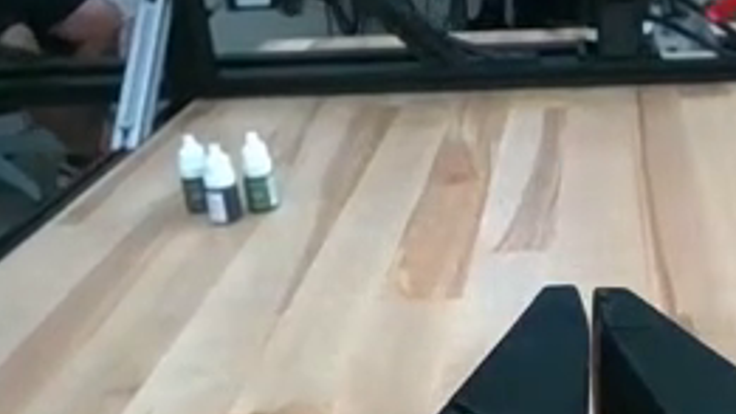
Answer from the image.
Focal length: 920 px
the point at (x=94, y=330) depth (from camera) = 48 cm
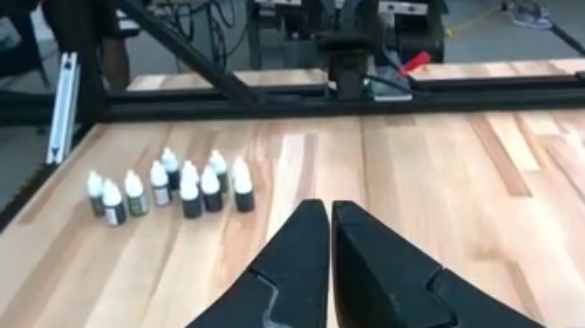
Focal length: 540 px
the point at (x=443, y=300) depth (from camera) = 7 cm
